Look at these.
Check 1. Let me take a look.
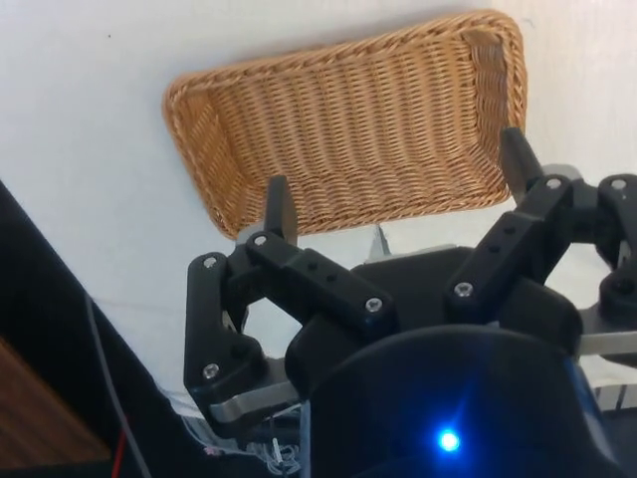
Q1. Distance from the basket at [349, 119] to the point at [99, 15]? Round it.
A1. 23 centimeters

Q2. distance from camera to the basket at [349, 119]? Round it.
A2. 57 centimeters

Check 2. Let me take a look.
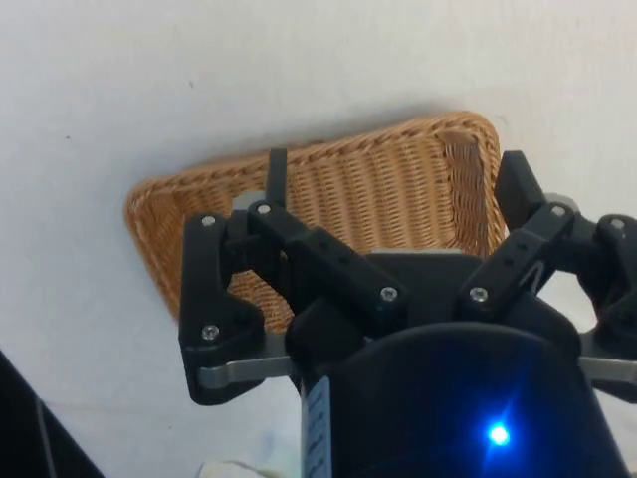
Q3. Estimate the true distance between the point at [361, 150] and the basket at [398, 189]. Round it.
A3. 9 centimeters

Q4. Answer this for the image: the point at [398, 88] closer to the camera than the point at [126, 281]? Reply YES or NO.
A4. YES

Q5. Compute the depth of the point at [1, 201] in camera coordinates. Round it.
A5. 53 centimeters

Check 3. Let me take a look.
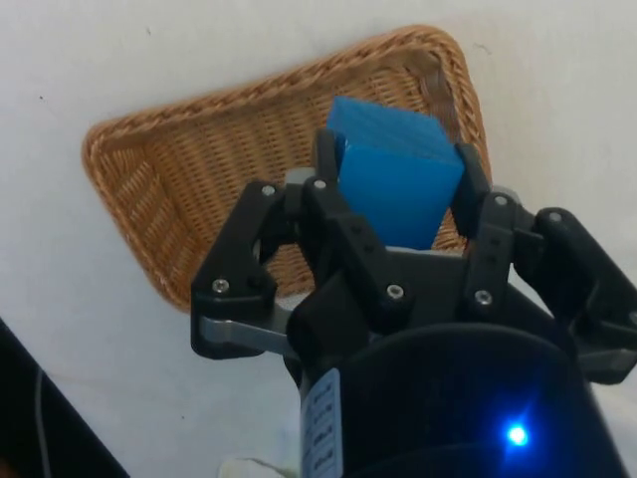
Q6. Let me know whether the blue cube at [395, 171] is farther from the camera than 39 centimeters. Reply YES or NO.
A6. NO

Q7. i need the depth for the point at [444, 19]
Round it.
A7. 46 centimeters

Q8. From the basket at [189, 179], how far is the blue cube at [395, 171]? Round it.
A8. 36 centimeters

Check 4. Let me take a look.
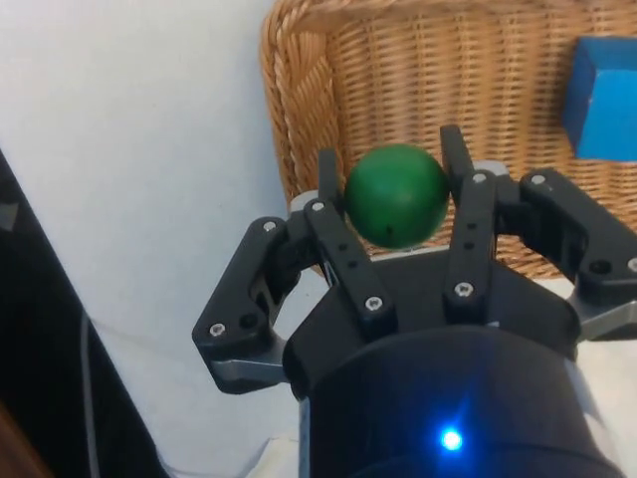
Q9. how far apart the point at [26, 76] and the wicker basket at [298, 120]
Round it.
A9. 20 centimeters

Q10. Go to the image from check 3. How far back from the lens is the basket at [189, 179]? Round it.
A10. 53 centimeters

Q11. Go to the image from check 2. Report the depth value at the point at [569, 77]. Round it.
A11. 49 centimeters

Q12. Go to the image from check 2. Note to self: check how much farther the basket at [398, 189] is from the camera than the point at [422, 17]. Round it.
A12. 8 centimeters

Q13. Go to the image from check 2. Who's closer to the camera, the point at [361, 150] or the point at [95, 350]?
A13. The point at [361, 150]

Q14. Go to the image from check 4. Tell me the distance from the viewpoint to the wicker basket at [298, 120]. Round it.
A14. 34 centimeters

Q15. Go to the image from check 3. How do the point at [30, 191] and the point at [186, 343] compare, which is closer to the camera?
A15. The point at [30, 191]

